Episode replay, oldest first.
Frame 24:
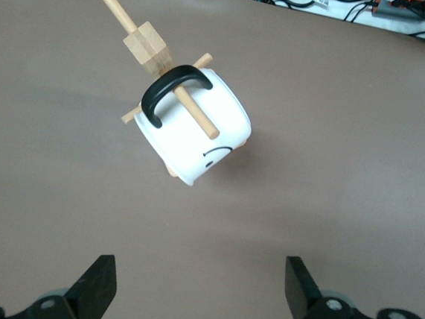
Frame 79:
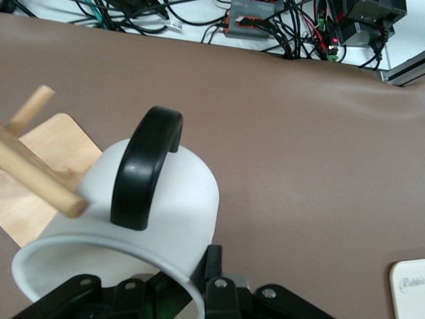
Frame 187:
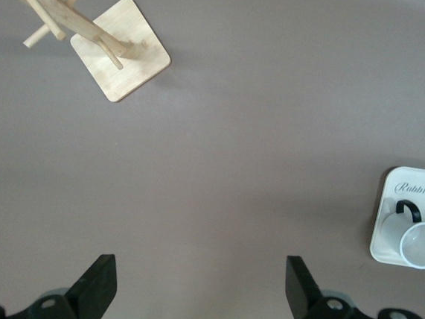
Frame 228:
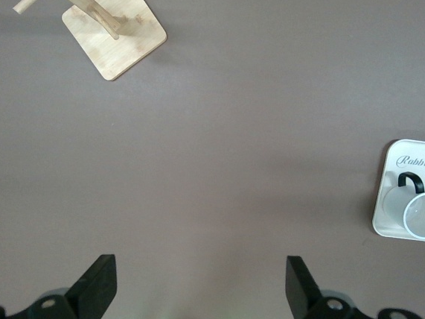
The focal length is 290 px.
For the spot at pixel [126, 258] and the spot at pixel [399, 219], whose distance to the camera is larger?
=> the spot at pixel [126, 258]
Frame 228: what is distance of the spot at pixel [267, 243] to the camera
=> 66 cm
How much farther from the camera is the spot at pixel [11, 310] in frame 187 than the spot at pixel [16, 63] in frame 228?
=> 10 cm
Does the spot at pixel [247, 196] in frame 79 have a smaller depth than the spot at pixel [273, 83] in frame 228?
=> yes
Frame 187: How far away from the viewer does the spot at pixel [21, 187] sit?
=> 68 cm
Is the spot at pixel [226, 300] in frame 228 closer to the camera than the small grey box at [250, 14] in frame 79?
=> no
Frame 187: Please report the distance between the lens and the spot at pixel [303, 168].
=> 63 cm
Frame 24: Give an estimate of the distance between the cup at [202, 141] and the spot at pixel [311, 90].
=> 37 cm
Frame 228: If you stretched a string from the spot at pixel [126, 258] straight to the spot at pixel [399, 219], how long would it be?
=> 60 cm
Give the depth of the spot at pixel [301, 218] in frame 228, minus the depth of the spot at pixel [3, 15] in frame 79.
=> 20 cm
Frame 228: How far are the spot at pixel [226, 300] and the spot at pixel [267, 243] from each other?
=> 17 cm
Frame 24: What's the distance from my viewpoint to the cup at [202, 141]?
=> 27 cm
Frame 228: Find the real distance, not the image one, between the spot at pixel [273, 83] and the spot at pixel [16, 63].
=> 55 cm
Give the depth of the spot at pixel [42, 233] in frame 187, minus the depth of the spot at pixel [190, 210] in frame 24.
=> 14 cm
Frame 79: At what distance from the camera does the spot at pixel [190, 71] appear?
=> 53 cm
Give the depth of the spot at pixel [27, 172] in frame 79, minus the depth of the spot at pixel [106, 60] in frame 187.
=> -50 cm
